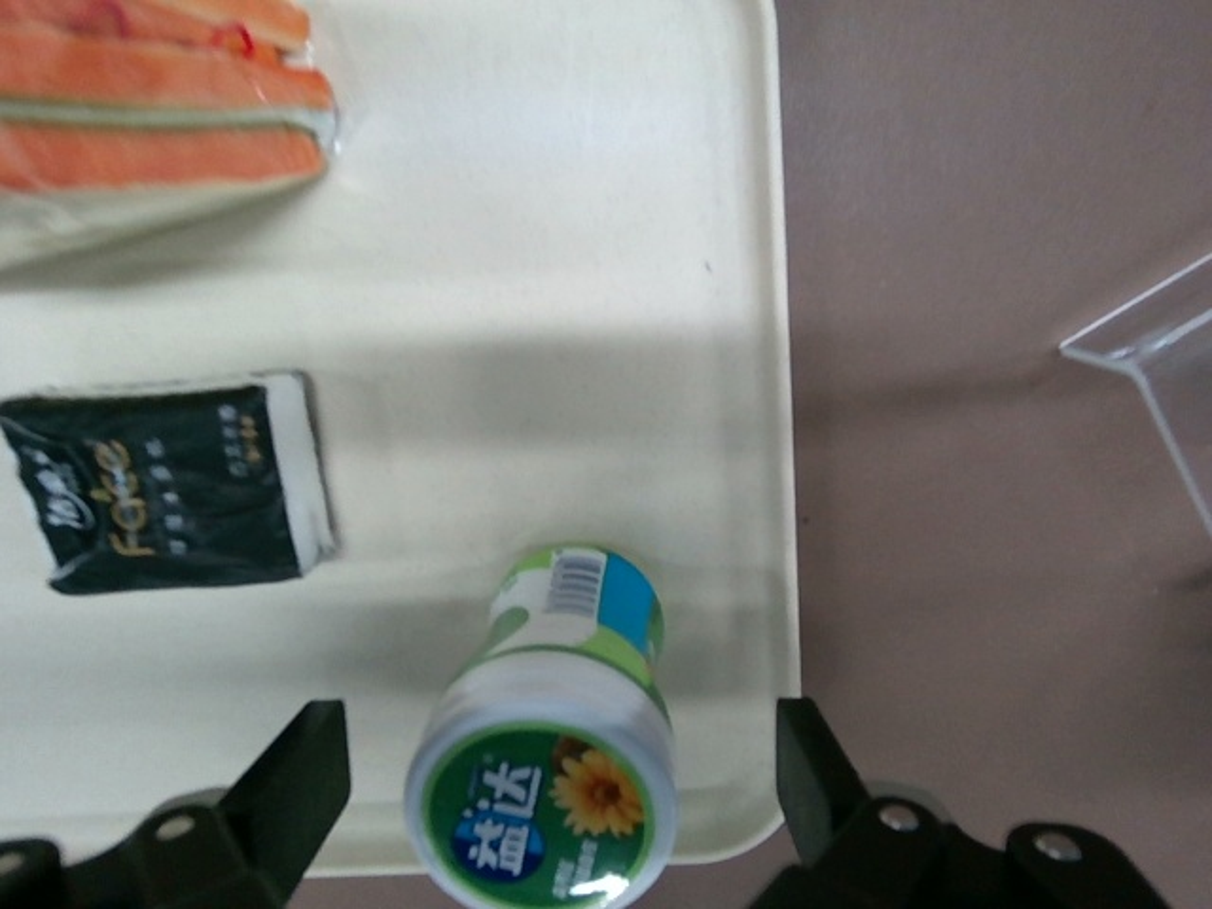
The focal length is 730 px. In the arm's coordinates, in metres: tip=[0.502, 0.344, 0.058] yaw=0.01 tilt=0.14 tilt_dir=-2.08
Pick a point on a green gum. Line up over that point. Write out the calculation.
Green gum: pixel (552, 756)
Where the gripper would land: (568, 706)
Gap right in the image ~ -0.001 m
Gap up in the image ~ 0.001 m
Image right, in the arm's axes = (cos(yaw), sin(yaw)) = (cos(0.01), sin(0.01)) = (1.000, 0.010)
Image up, in the arm's axes = (-sin(yaw), cos(yaw)) = (-0.010, 1.000)
Move = gap right * image right + gap up * image up = -0.001 * (1.000, 0.010) + 0.001 * (-0.010, 1.000) = (-0.001, 0.001) m
New position = tip + move = (0.502, 0.344) + (-0.001, 0.001) = (0.501, 0.345) m
Distance to move = sqrt((-0.001)**2 + 0.001**2) = 0.001 m
Lined up already (within 0.02 m)? 0.001 < 0.02, so yes
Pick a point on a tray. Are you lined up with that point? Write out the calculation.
Tray: pixel (741, 285)
Where the gripper would land: (568, 706)
Gap right in the image ~ 0.040 m
Gap up in the image ~ 0.085 m
Image right, in the arm's axes = (cos(yaw), sin(yaw)) = (cos(0.01), sin(0.01)) = (1.000, 0.010)
Image up, in the arm's axes = (-sin(yaw), cos(yaw)) = (-0.010, 1.000)
Move = gap right * image right + gap up * image up = 0.040 * (1.000, 0.010) + 0.085 * (-0.010, 1.000) = (0.039, 0.085) m
New position = tip + move = (0.502, 0.344) + (0.039, 0.085) = (0.541, 0.429) m
Distance to move = sqrt(0.039**2 + 0.085**2) = 0.094 m
Lined up (within 0.02 m)? 0.094 >= 0.02, so no
